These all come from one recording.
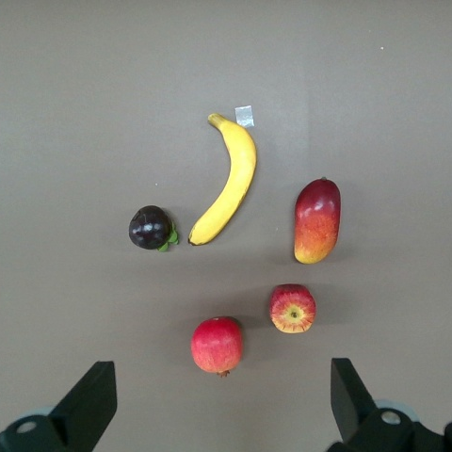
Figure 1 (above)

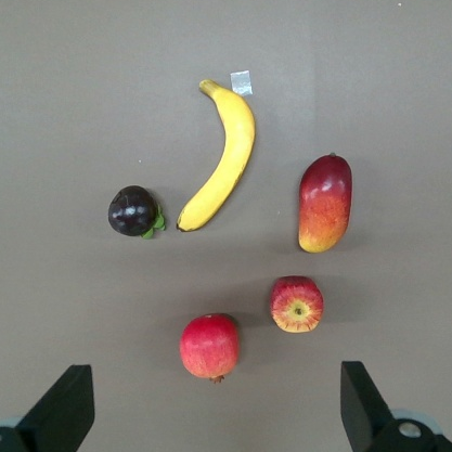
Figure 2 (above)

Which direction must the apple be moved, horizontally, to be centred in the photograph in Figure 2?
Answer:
left
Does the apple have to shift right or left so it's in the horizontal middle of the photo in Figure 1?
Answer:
left
